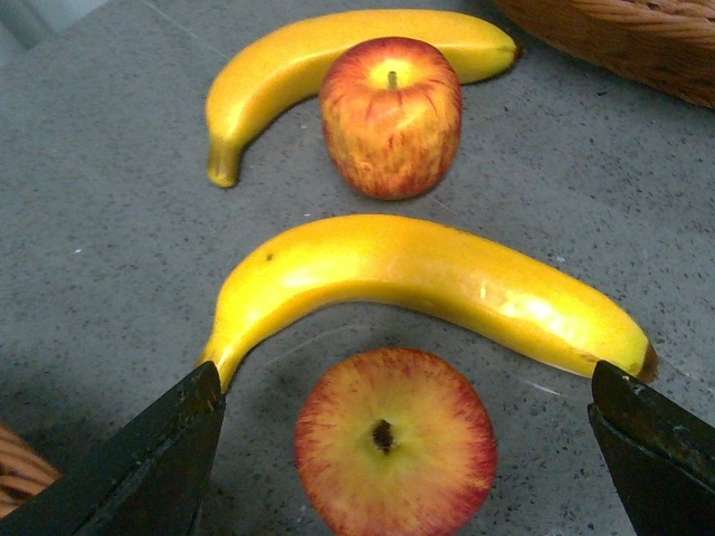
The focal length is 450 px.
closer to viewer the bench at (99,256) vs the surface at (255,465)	the surface at (255,465)
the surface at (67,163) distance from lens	28.6 cm
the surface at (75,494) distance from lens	6.1 cm
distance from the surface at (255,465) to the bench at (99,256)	14.9 cm
